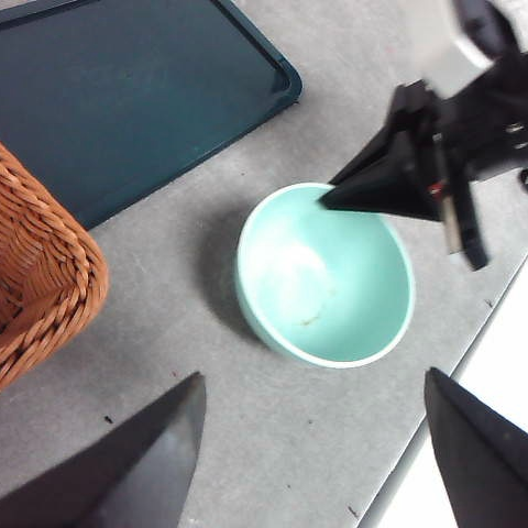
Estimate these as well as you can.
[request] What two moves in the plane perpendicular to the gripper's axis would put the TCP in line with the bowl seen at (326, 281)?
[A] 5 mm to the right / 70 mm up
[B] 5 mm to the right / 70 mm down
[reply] [B]
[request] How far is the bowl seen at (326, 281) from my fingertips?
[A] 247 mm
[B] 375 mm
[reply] [A]
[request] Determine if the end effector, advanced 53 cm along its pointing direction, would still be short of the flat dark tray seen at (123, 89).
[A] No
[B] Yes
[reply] [A]
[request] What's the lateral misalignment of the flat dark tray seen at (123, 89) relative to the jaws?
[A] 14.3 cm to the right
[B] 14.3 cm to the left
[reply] [B]
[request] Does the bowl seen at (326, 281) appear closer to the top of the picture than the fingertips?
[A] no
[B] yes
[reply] [B]
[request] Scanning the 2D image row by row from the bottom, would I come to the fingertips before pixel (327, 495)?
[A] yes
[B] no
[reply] [B]
